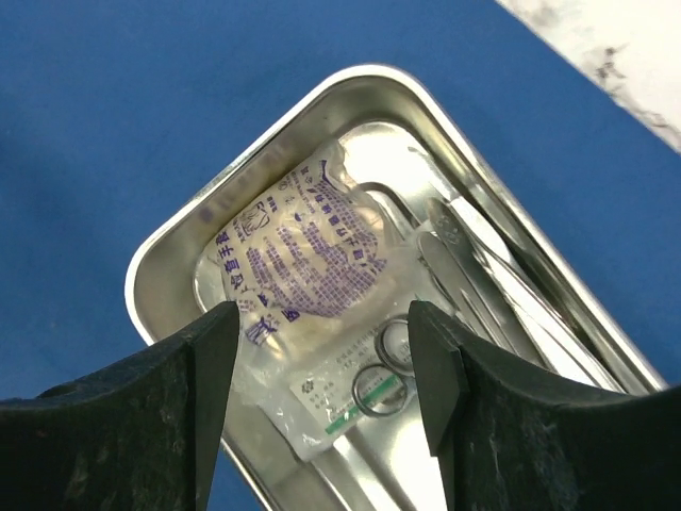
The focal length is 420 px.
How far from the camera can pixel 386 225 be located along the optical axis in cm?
19.0

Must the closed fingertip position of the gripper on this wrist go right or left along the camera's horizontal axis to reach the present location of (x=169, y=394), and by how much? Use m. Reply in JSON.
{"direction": "left", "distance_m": 0.029}

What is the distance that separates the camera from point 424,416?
12.5 cm

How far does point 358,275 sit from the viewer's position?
0.18 meters

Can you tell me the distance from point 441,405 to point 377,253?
8.5cm

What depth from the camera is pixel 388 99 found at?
0.608ft

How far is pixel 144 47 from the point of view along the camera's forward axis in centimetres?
22.8

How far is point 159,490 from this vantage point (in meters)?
0.08

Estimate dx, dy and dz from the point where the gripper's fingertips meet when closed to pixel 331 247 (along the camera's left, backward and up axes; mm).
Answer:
(-2, -34, 23)

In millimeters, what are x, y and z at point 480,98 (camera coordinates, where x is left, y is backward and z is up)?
(-65, -195, 74)

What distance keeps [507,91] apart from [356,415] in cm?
17.0

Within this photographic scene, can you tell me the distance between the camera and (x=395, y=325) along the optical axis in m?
0.20

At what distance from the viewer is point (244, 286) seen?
189 mm

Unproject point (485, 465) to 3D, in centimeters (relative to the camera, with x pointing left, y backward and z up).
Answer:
(-2.6, -7.5, -3.7)

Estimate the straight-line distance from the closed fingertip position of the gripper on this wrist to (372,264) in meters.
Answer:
0.04

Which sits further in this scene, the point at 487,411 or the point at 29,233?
the point at 29,233

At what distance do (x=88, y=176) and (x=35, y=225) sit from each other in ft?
0.15

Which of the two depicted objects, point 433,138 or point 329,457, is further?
point 329,457

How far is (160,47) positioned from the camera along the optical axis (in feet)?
0.74

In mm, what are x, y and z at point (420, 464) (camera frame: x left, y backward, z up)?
(-39, -207, -103)

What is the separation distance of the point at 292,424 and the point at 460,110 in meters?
0.17

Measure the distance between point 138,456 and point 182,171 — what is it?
0.18m

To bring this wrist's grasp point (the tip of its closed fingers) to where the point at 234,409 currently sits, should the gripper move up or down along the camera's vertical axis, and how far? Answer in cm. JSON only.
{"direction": "down", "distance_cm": 5.3}

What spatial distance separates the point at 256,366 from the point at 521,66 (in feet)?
0.61

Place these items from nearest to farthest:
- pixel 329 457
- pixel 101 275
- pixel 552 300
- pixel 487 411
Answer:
pixel 487 411 < pixel 552 300 < pixel 329 457 < pixel 101 275

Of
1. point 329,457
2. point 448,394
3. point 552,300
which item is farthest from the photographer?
point 329,457

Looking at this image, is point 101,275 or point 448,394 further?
point 101,275
